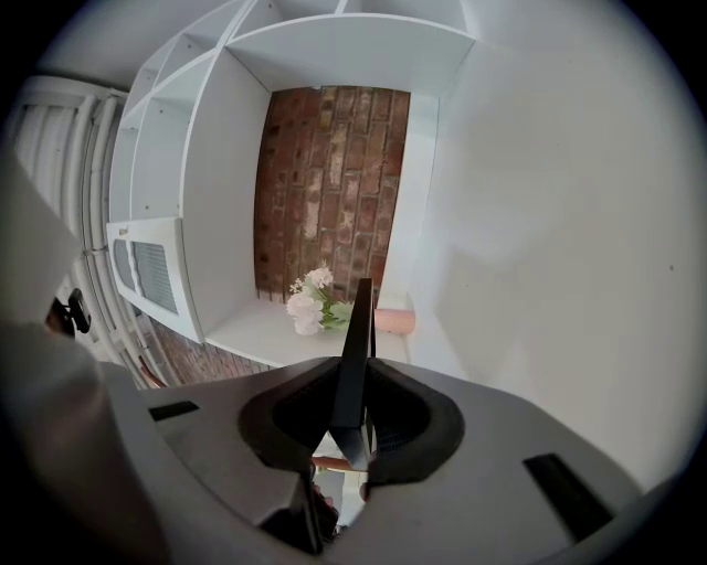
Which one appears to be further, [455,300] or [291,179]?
[291,179]

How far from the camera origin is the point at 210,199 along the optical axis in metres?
0.286

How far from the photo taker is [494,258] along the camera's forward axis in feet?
0.522

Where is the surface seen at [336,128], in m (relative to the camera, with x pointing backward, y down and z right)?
(-0.421, -0.468, -0.060)

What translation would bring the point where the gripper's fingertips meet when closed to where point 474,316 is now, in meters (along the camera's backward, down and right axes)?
(-0.074, -0.004, 0.156)

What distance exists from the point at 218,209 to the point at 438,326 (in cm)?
53.8

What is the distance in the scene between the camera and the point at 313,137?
43.4 centimetres

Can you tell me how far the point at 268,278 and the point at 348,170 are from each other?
473mm

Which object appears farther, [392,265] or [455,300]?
[392,265]

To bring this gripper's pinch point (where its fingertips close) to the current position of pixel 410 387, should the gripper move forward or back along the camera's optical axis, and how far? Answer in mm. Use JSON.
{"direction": "back", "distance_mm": 43}

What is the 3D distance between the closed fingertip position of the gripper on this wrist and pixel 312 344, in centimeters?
31.7

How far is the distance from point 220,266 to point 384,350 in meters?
0.477

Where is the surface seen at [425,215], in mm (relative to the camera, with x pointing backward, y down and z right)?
(-393, -156, 179)

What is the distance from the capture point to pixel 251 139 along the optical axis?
1.128 ft

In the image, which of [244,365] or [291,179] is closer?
[291,179]

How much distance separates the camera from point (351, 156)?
44.8cm

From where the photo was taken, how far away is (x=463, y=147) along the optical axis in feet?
0.720

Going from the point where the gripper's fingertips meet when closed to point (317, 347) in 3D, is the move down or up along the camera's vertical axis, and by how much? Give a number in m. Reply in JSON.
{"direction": "down", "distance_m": 0.117}

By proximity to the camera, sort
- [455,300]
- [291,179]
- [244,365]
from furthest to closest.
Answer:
[244,365] → [291,179] → [455,300]

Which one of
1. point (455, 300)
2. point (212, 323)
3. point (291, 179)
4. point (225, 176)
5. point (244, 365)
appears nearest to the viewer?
point (455, 300)

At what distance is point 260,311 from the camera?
1.563ft

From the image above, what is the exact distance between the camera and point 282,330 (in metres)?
0.414

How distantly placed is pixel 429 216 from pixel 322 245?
0.338 meters

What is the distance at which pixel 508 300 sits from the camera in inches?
5.17

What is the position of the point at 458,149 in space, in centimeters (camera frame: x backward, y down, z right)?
(-23.4, -23.7, 19.2)

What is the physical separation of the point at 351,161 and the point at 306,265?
0.371 meters

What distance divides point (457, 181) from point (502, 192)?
12.2cm
